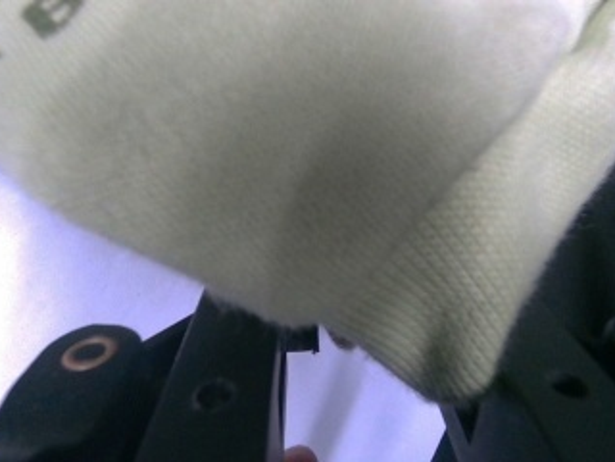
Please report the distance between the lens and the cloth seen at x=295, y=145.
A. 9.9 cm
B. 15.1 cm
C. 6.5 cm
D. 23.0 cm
C.
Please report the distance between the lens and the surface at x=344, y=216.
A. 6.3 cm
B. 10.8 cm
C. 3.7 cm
A.
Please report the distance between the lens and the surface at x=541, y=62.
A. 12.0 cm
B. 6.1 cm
B.
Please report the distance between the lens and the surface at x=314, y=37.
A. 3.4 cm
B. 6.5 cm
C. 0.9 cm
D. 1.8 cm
B.
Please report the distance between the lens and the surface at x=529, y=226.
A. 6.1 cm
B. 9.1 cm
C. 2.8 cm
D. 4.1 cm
A.
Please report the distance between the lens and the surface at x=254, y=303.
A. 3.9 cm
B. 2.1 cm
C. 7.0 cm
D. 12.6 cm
C.
